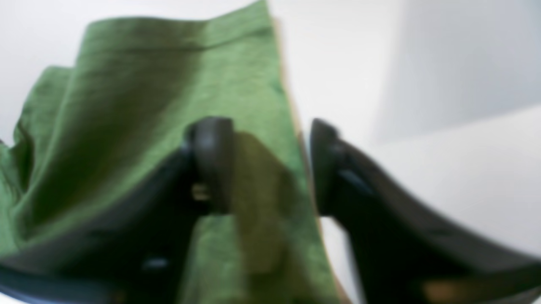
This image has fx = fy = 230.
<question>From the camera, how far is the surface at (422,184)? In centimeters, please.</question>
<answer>approx. 11.1 cm</answer>
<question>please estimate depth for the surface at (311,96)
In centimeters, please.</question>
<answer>approx. 11.5 cm</answer>
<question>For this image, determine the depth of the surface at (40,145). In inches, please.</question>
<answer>approx. 4.3 in</answer>
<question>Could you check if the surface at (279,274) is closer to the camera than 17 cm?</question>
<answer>yep</answer>
